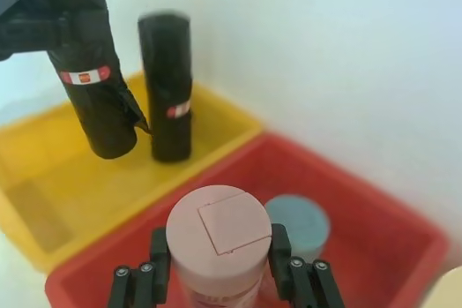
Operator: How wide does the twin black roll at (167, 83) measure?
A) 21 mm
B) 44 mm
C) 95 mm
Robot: B) 44 mm
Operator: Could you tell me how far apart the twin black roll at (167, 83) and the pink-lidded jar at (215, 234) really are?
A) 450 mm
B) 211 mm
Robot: B) 211 mm
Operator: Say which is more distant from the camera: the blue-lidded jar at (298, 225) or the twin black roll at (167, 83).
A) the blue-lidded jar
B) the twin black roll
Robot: B) the twin black roll
